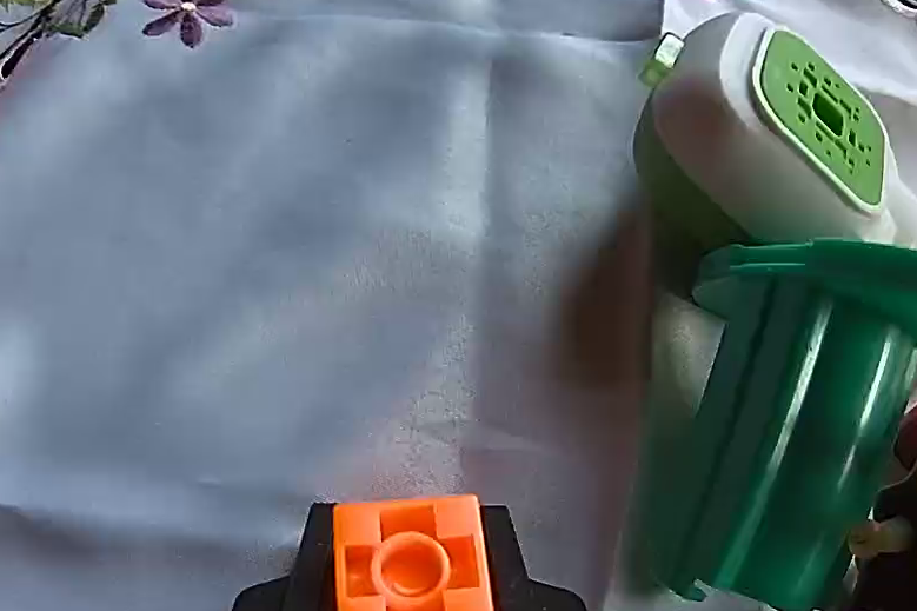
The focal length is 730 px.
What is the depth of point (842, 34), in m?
0.186
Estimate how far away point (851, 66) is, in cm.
18.0
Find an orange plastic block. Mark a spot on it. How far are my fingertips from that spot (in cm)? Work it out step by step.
Where the fingertips would meet: pixel (410, 535), depth ≈ 12.9 cm
Orange plastic block: pixel (412, 563), depth ≈ 9.3 cm
Ahead = object depth - fingertip depth = 9.3 - 12.9 = -3.6 cm
Right of the fingertips ≈ 0.0 cm
Down from the fingertips ≈ -0.6 cm
Total distance = sqrt(ahead^2 + right^2 + down^2) = sqrt((-3.6)^2 + 0.0^2 + (-0.6)^2) = 3.6 cm
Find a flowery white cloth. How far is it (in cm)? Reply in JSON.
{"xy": [243, 138], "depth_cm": 17.0}
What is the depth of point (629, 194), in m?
0.159
